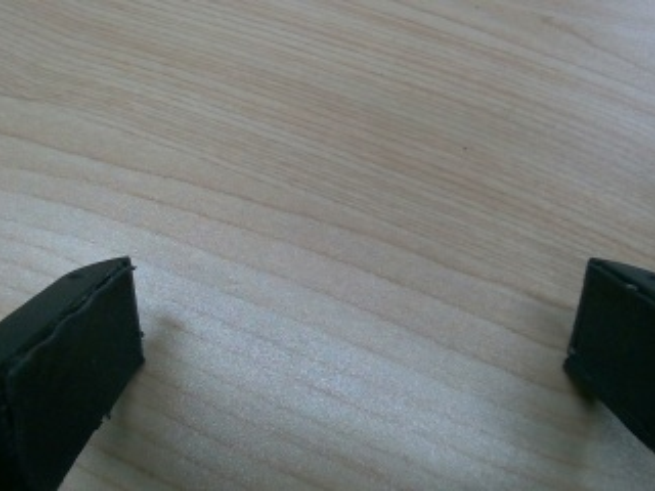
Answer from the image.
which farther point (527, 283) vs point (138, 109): point (138, 109)
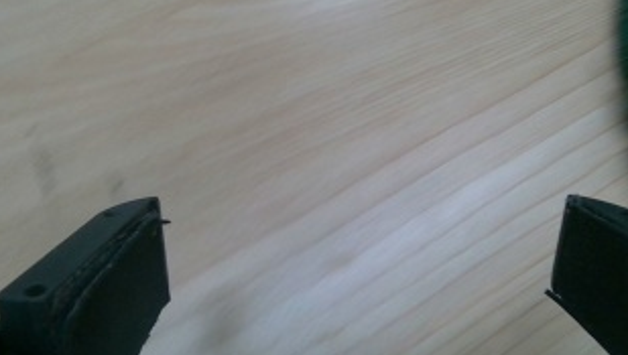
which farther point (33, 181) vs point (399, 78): point (399, 78)
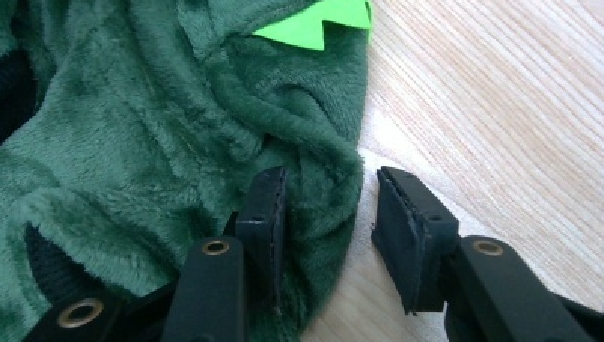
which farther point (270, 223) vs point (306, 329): point (306, 329)
